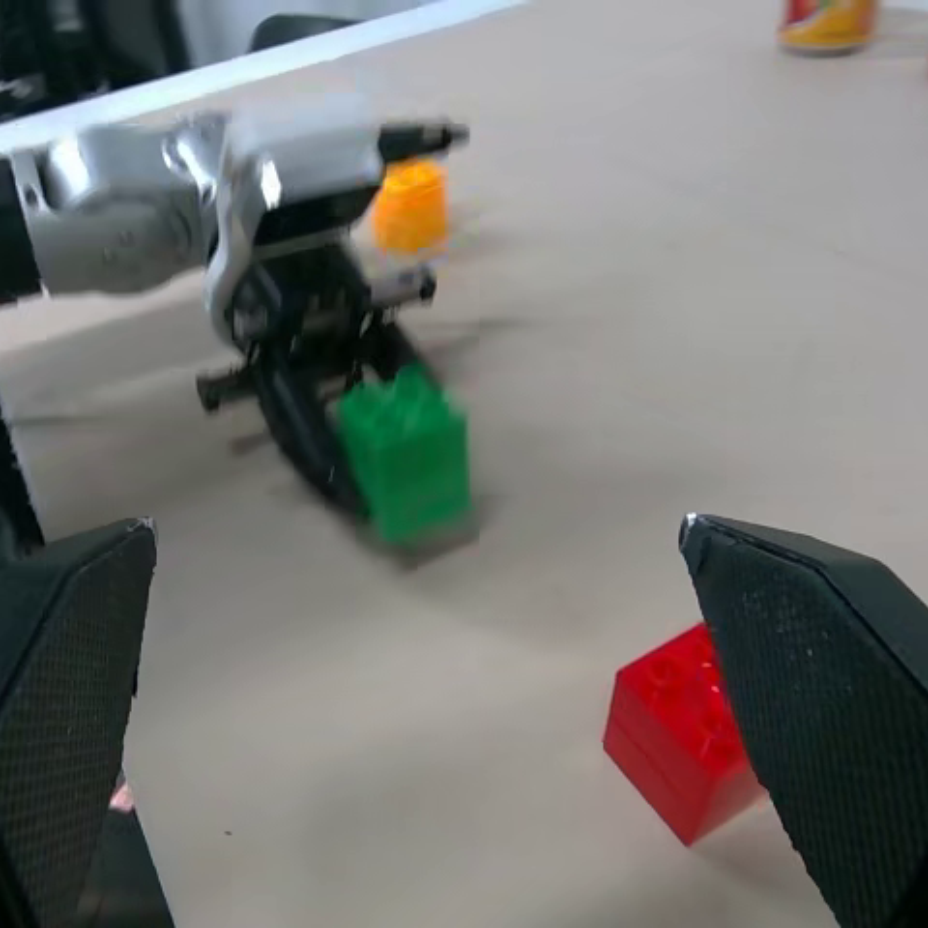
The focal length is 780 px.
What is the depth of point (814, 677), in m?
0.074
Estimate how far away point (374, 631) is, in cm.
23.5
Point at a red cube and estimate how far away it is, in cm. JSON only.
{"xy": [671, 735], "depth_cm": 16.2}
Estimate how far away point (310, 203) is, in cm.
24.4
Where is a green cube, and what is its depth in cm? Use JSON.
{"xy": [401, 430], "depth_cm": 22.5}
